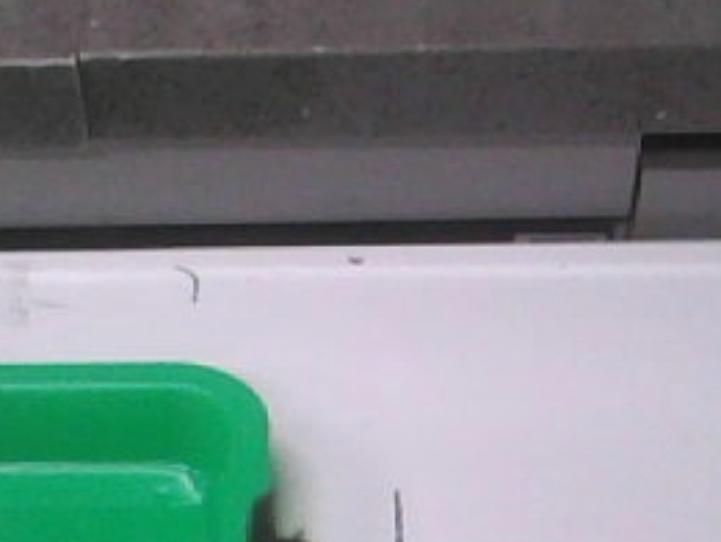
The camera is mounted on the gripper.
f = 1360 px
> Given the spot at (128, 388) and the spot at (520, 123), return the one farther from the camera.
The spot at (520, 123)
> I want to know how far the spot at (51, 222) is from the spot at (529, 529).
0.255 meters
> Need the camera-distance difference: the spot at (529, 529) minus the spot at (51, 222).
-0.134 meters
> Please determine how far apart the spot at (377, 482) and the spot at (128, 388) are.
0.091 meters
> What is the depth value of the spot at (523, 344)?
0.528 meters
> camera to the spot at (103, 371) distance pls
0.468 meters
